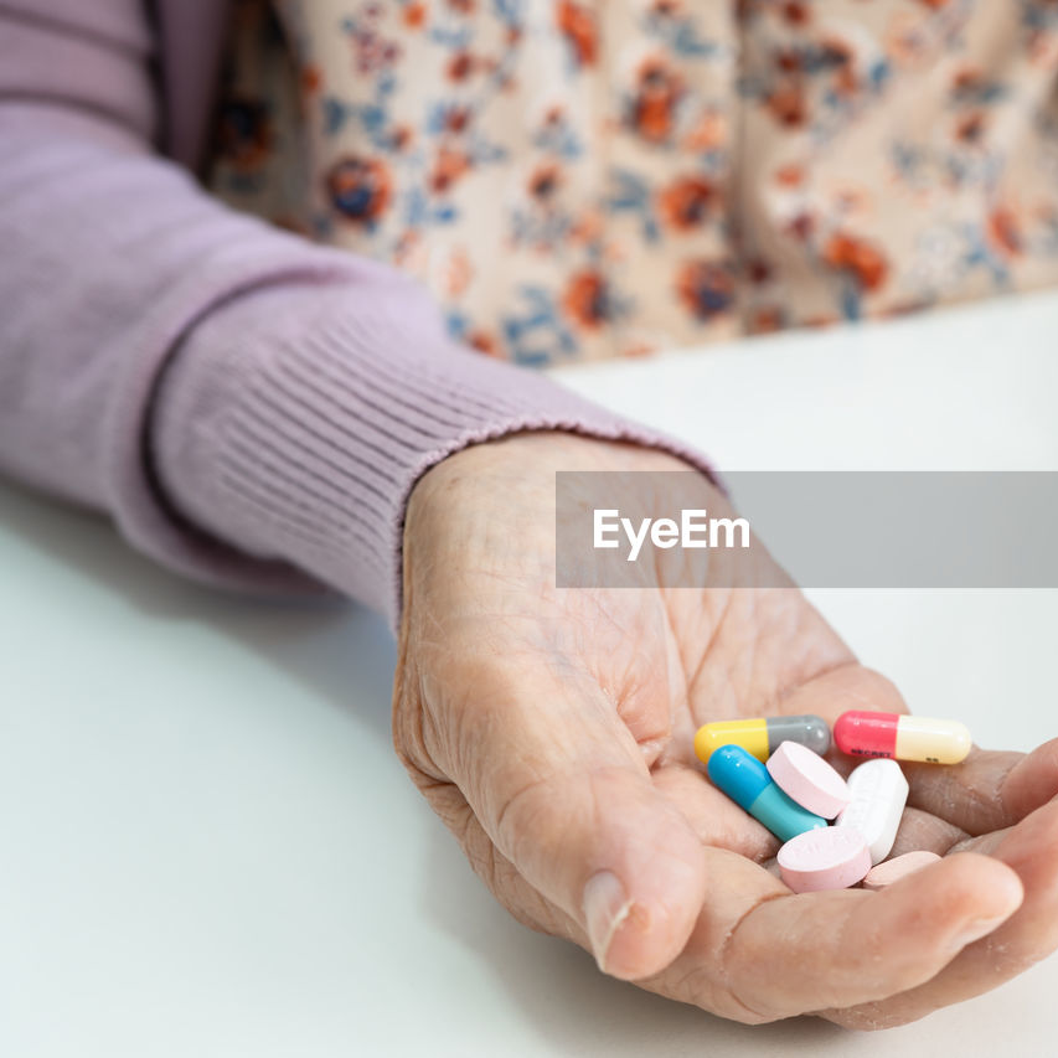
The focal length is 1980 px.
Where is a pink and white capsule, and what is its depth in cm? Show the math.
Location: (901, 737)
Endpoints: (832, 729), (969, 744)
Size in pixels = sqrt((969 - 832)**2 + (744 - 729)**2) = 138 px
Actual size ~ 2.2 cm
Depth = focal length * actual size / size in pixels = 1980 * 2.2 / 138 = 31.6 cm
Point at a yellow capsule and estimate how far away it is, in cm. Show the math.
Location: (763, 736)
Endpoints: (696, 739), (831, 731)
Size in pixels = sqrt((831 - 696)**2 + (739 - 731)**2) = 135 px
Actual size ~ 2.2 cm
Depth = focal length * actual size / size in pixels = 1980 * 2.2 / 135 = 32.3 cm
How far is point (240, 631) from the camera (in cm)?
38.2
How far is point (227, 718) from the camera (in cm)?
35.7
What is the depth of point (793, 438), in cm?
43.7
